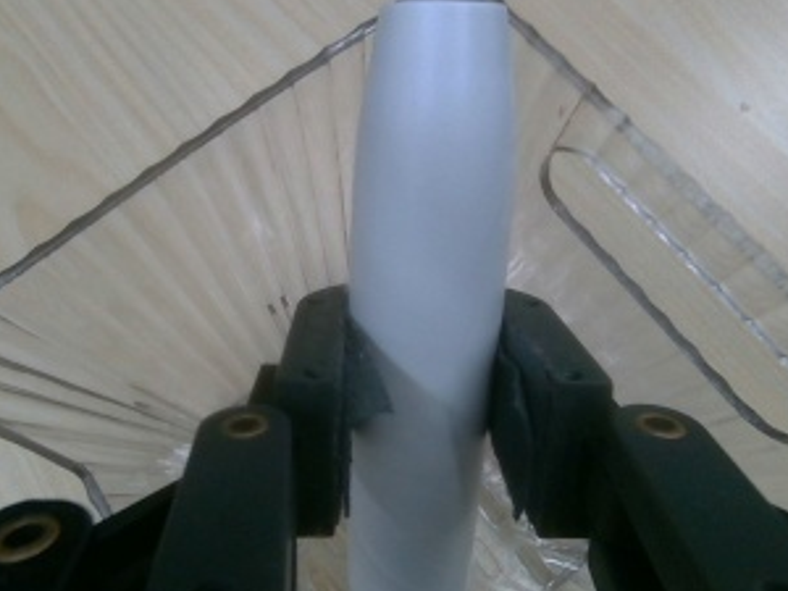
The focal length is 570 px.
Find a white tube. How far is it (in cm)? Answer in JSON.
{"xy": [437, 132], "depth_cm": 7.9}
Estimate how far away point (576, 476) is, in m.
0.07
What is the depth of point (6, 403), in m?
0.18
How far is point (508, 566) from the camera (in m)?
0.16
